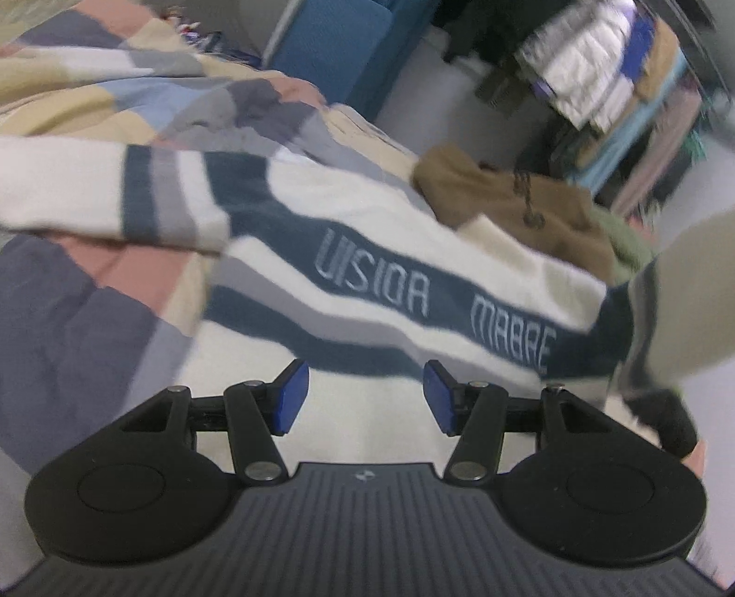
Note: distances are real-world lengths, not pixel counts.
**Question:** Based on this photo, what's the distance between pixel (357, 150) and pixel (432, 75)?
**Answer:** 1941 mm

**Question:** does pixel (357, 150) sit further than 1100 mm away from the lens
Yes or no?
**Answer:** no

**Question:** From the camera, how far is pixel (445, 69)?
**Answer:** 2051 mm

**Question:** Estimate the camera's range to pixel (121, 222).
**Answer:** 261 mm

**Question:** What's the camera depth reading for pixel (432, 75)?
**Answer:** 2106 mm

